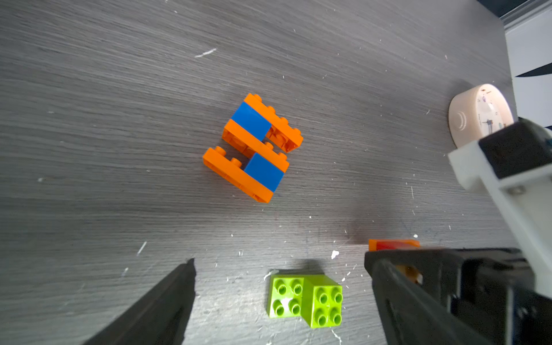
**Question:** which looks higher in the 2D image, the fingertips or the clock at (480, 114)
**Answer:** the clock at (480, 114)

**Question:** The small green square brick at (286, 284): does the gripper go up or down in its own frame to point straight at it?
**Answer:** down

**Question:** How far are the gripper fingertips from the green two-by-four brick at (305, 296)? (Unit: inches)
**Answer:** around 4.3 inches

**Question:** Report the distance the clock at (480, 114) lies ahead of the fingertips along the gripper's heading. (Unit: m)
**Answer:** around 0.266 metres

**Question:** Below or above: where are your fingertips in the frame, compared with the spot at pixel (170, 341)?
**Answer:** above

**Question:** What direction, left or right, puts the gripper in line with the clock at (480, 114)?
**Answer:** right

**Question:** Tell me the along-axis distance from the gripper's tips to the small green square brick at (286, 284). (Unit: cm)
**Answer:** around 5.4 centimetres

